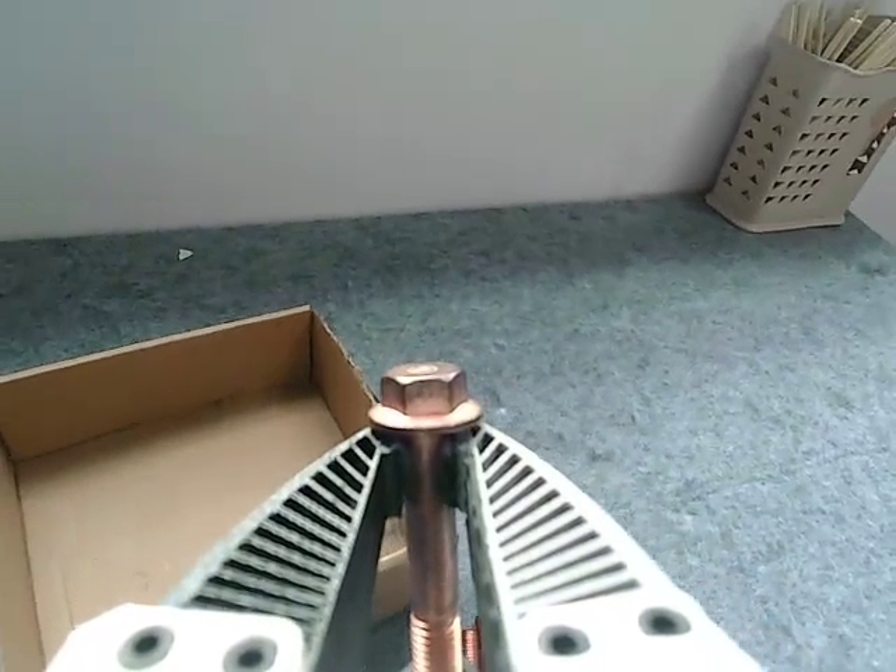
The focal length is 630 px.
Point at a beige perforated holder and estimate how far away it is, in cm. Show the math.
Position in the image: (819, 121)
Edge pixels: (773, 230), (844, 66)
Apparent size = √((844 - 773)² + (230 - 66)²) = 179 px
True size ≈ 15.6 cm
Distance = focal length × true size / apparent size = 630 × 15.6 / 179 = 54.9 cm
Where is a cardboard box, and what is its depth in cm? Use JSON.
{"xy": [168, 359], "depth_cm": 30.7}
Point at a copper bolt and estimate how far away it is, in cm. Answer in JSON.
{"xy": [424, 406], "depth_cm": 12.0}
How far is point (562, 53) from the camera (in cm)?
48.1
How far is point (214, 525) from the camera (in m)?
0.29
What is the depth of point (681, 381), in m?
0.42
